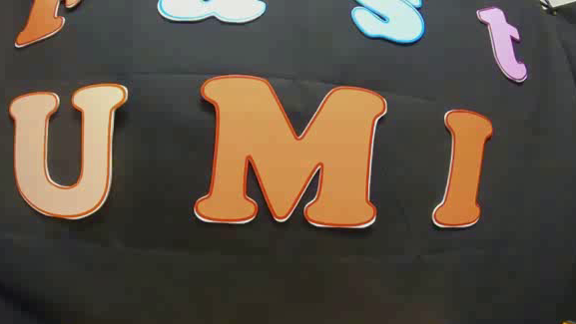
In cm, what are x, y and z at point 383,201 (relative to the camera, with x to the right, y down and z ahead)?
(19.6, 8.6, 62.5)

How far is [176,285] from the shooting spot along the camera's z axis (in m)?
0.58

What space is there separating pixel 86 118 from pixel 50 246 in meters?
0.35

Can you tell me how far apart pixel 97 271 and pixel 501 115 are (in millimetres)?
971

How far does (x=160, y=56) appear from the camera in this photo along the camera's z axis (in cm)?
51.6

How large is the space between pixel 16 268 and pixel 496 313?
1.21 meters

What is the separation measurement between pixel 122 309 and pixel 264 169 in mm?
477

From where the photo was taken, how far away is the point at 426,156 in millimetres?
627

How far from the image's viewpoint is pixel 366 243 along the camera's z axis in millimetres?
626

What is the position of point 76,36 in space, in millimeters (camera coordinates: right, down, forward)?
(-397, -306, 489)

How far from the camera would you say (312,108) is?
1.890 feet

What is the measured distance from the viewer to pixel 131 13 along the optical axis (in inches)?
19.73

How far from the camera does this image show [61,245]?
54.5 centimetres

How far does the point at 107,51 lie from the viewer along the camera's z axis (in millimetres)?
501

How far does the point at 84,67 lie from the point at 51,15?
19.3 cm

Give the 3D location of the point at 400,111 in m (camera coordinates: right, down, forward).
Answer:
(0.231, -0.122, 0.620)

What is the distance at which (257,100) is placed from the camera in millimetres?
556

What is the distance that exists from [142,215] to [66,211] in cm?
16.5
